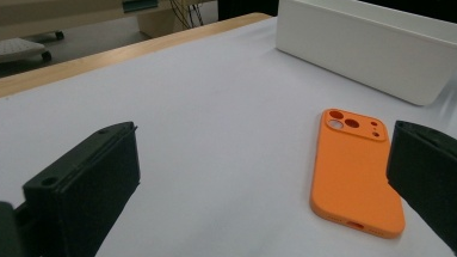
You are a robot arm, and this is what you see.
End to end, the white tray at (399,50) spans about twenty-six centimetres.
